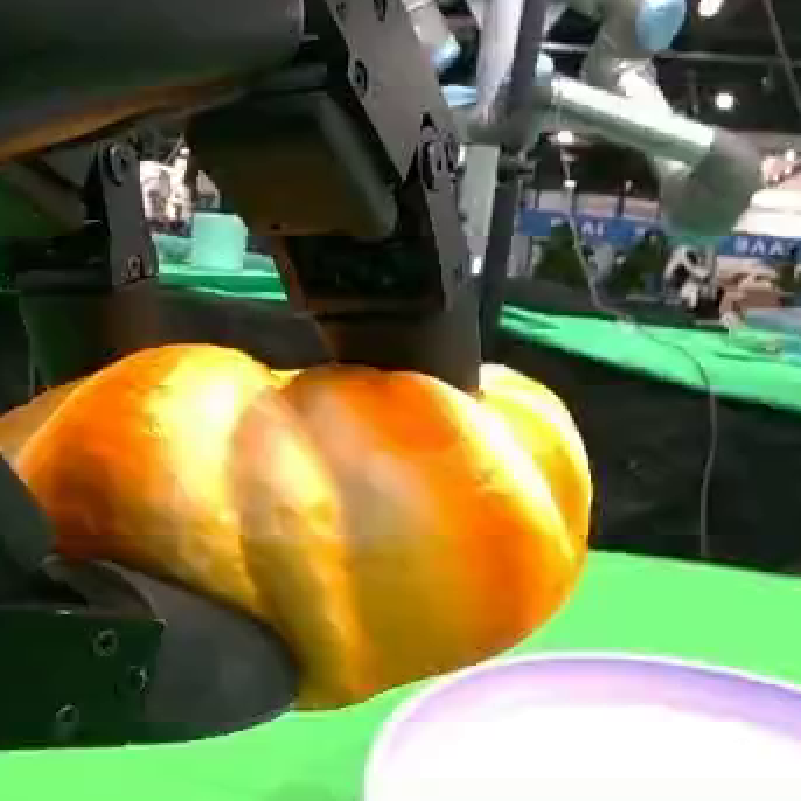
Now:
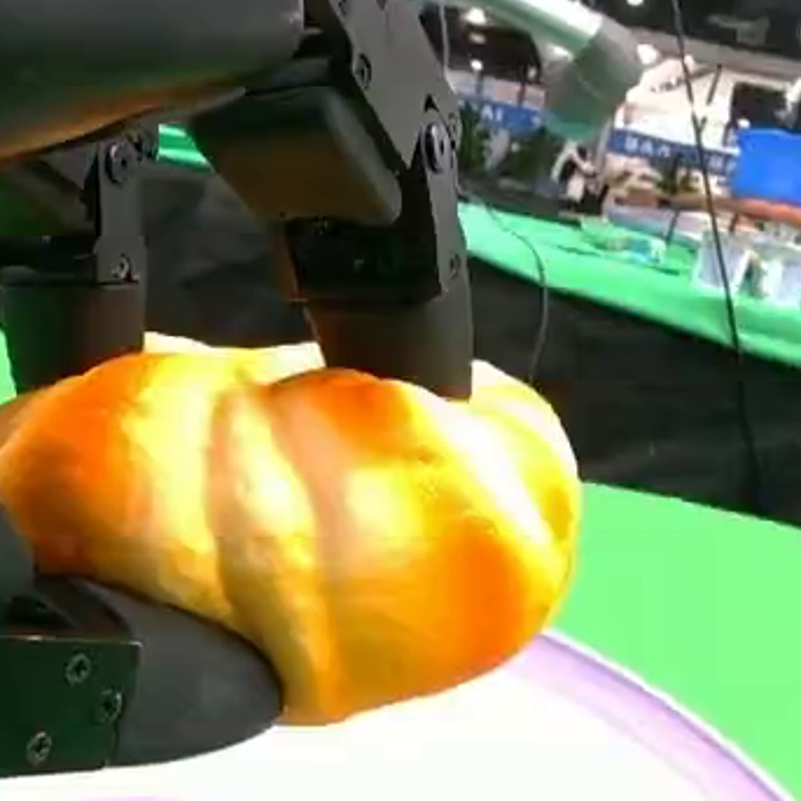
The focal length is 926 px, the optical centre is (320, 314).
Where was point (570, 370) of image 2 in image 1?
[743, 473]
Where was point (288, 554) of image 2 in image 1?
moved
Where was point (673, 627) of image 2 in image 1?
out of view
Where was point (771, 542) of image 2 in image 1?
out of view
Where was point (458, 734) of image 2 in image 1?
out of view
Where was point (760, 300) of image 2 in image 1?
out of view
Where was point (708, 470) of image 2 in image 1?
out of view
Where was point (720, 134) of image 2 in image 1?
out of view
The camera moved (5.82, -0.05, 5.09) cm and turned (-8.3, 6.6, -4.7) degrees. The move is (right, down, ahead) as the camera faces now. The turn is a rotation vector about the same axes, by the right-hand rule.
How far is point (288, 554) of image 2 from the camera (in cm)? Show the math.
In image 1: it moved, so can't triangulate
Depth ~ 11.4 cm
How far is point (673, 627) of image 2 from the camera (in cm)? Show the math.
In image 1: out of view, so can't triangulate
Depth ~ 34.6 cm
